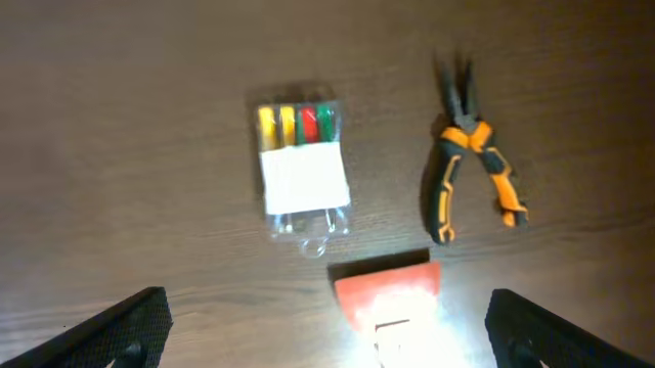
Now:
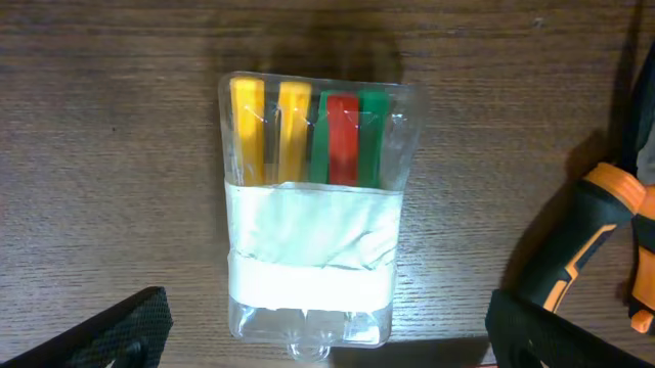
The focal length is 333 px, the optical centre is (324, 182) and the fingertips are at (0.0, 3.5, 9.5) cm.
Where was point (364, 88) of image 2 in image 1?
[317, 104]
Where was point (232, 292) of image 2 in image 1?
[268, 210]
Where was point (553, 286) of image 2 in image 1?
[439, 196]
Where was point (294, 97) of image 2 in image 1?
[287, 111]
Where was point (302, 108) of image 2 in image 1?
[291, 115]
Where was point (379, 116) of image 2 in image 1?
[324, 114]
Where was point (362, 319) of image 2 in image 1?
[334, 214]
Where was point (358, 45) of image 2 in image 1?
[312, 89]
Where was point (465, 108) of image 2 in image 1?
[369, 111]
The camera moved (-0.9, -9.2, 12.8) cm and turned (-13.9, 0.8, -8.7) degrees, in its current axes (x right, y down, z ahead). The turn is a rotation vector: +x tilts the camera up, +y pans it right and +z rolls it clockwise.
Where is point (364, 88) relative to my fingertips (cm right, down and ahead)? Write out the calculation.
Same point in image 1: (317, 104)
Lens distortion: small
Without the rotation = (317, 104) rotated by (13.9, -0.8, 8.7) degrees = (331, 11)
Shift in y = 11 - 88 = -77 px
Pixels from centre = 11 - 182 = -171 px
Depth = (focal length * move down - pixels from centre * move ahead) / shift = (333 * (-9.2) - (-171) * 12.8) / (-77) = (-3063.6 - (-2188.8)) / (-77) = -874.8 / (-77) = 11.4 cm
Right of the camera = (x - centre x) * depth / focal length = (364 - 324) * 11.4 / 333 = 1.4 cm
Down from the camera = (y - centre y) * depth / focal length = (88 - 182) * 11.4 / 333 = -3.2 cm
From the fingertips = (right, down, depth) - fingertips = (1.4, -3.2, 11.4) - (0.0, 3.5, 9.5) = (1.4, -6.7, 1.9) cm
Between the fingers? no
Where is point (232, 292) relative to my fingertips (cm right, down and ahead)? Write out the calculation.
Same point in image 1: (268, 210)
Lens distortion: small
Without the rotation = (268, 210) rotated by (13.9, -0.8, 8.7) degrees = (265, 120)
Shift in y = 120 - 292 = -172 px
Pixels from centre = 120 - 182 = -62 px
Depth = (focal length * move down - pixels from centre * move ahead) / shift = (333 * (-9.2) - (-62) * 12.8) / (-172) = (-3063.6 - (-793.6)) / (-172) = -2270 / (-172) = 13.2 cm
Right of the camera = (x - centre x) * depth / focal length = (232 - 324) * 13.2 / 333 = -3.6 cm
Down from the camera = (y - centre y) * depth / focal length = (292 - 182) * 13.2 / 333 = 4.4 cm
From the fingertips = (right, down, depth) - fingertips = (-3.6, 4.4, 13.2) - (0.0, 3.5, 9.5) = (-3.6, 0.9, 3.7) cm
Between the fingers? no
